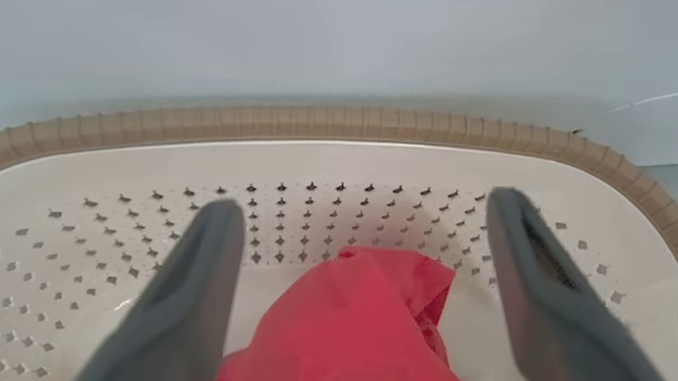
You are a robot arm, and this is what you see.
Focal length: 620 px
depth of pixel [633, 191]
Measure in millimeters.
Roughly 216 mm.
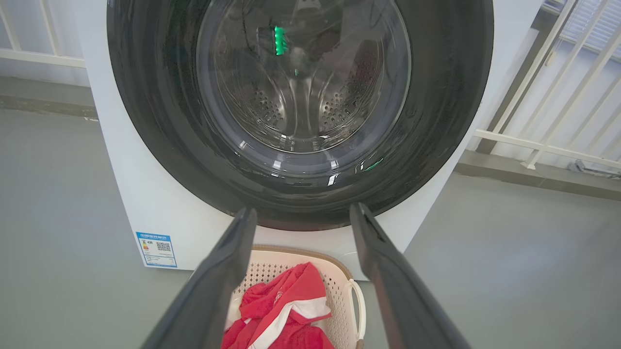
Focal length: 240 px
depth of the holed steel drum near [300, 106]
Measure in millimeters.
Roughly 363 mm.
